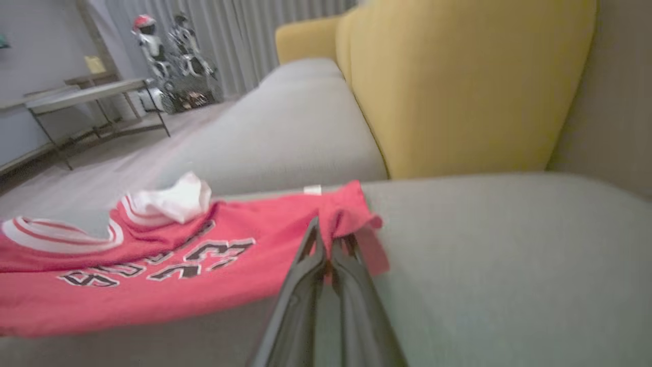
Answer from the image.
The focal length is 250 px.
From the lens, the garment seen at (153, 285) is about 212 mm away.
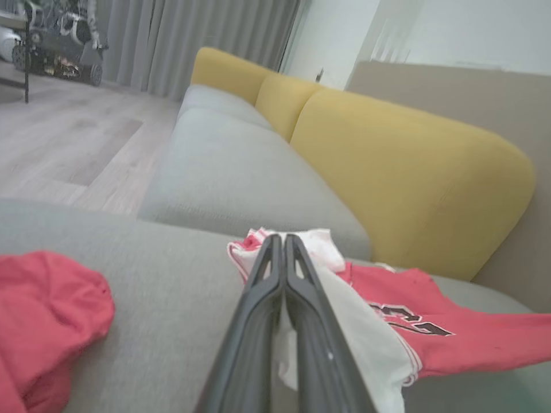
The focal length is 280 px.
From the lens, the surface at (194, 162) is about 709 mm away.
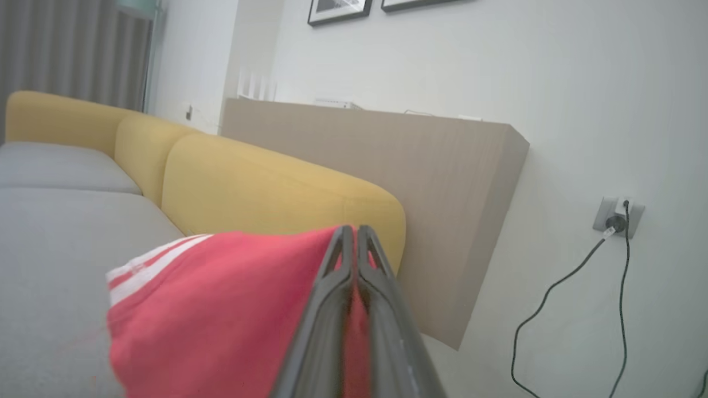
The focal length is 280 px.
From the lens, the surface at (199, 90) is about 1836 mm away.
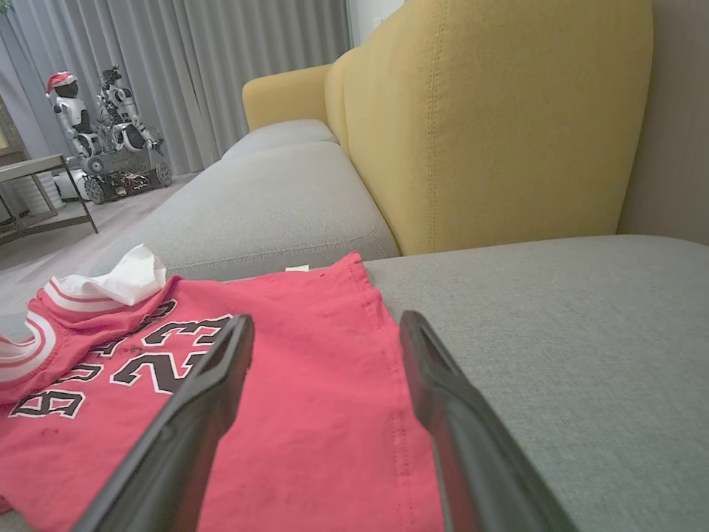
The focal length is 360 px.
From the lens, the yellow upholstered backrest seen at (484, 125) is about 480 mm away.
